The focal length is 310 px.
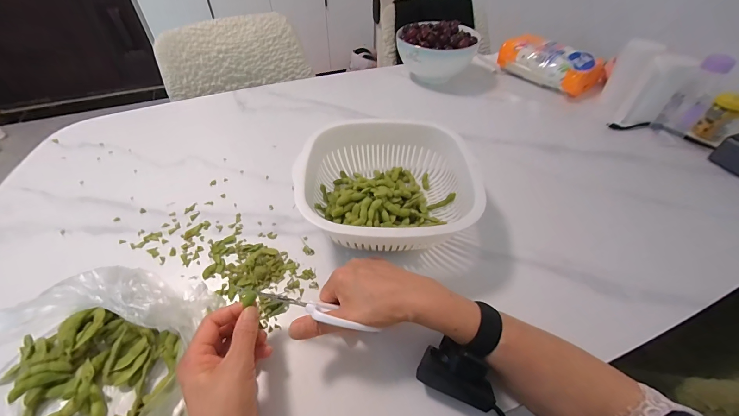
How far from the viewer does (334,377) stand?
1.087 ft

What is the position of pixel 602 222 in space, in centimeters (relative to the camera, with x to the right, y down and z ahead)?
(42.7, 2.7, 57.6)

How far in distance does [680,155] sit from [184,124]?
998 millimetres

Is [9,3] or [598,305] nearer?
[598,305]

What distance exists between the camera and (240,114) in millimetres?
692

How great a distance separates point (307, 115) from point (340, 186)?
25.3cm

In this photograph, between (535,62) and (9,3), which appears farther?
(9,3)

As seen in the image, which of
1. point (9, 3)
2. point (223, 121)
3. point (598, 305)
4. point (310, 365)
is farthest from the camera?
point (9, 3)

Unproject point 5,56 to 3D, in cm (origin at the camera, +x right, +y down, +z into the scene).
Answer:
(-207.5, -86.1, 179.1)

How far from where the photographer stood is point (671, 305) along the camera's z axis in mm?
399

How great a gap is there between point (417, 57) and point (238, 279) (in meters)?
0.610

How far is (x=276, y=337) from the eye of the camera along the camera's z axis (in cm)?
35.7

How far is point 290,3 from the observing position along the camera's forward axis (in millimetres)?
1905

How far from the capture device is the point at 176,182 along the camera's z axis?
1.738 ft

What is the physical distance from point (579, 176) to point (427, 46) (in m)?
0.433

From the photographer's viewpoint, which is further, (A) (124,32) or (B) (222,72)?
(A) (124,32)

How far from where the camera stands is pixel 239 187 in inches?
20.73

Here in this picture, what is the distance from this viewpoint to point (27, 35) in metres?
1.787

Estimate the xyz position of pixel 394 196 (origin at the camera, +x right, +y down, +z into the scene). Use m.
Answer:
(0.038, -0.017, 0.470)

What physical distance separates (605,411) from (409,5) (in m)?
1.160

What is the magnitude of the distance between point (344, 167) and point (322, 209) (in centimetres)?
11.8

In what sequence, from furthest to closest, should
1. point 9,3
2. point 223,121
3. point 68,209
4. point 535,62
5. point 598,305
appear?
1. point 9,3
2. point 535,62
3. point 223,121
4. point 68,209
5. point 598,305

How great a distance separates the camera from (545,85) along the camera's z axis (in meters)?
0.799
